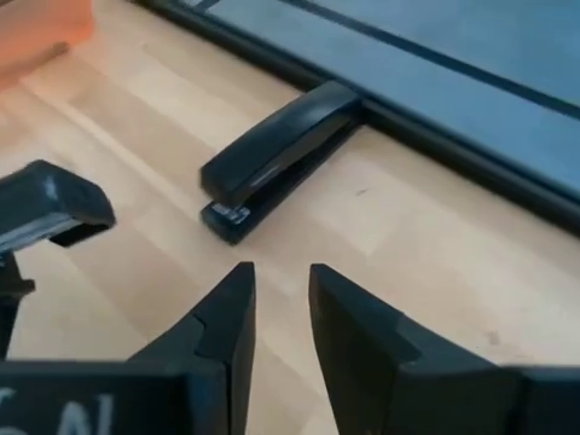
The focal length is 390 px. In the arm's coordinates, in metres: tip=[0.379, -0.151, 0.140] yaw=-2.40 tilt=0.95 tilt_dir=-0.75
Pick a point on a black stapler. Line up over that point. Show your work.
Black stapler: pixel (253, 174)
Where the gripper would land: (288, 385)
Error right in the image ≈ -0.014 m
Error up in the image ≈ 0.116 m
Image right, in the arm's axes = (cos(yaw), sin(yaw)) = (cos(-2.40), sin(-2.40)) = (-0.737, -0.675)
Image up, in the arm's axes = (-sin(yaw), cos(yaw)) = (0.675, -0.737)
Move = error right · image right + error up · image up = -0.014 · (-0.737, -0.675) + 0.116 · (0.675, -0.737) = (0.089, -0.076) m
Target = tip + move = (0.379, -0.151) + (0.089, -0.076) = (0.468, -0.227) m
Length of the move = √(0.089² + (-0.076)²) = 0.117 m
Lined up before the move (within 0.02 m)? 0.117 ≥ 0.02, so no
